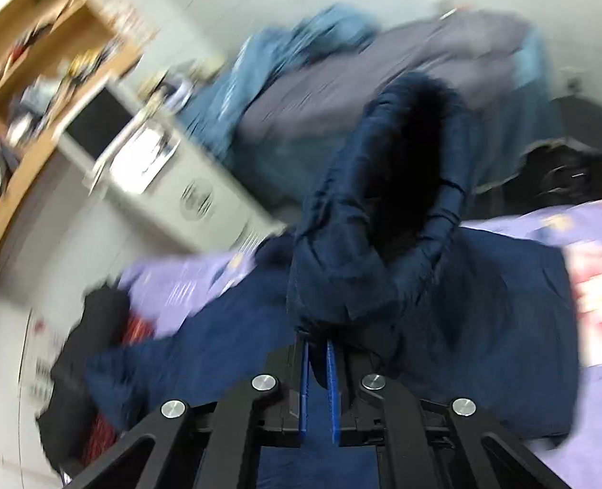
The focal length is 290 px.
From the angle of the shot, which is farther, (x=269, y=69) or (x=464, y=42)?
(x=269, y=69)

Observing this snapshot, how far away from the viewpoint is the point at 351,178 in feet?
0.300

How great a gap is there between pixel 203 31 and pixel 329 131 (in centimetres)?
205.6

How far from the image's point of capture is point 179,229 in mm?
1207

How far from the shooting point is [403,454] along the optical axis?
4.9 centimetres

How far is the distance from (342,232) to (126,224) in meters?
1.834

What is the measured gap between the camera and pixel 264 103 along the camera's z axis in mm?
1240

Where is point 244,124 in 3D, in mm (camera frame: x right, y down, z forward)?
(-266, -556, 1267)

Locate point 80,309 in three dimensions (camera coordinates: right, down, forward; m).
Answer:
(-1.401, 0.392, 1.428)

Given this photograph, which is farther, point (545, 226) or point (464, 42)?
point (464, 42)

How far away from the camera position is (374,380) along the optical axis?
0.257 feet

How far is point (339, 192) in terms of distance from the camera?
0.091 meters

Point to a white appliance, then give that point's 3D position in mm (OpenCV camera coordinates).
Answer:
(164,168), at (-572, -320, 1106)

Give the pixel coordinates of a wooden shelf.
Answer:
(19, 58)

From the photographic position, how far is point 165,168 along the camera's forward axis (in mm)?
1109

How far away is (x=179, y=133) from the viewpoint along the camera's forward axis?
1.112m

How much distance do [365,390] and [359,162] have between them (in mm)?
71

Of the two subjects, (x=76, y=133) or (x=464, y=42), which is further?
(x=76, y=133)

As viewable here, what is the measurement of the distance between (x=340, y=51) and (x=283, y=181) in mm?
714
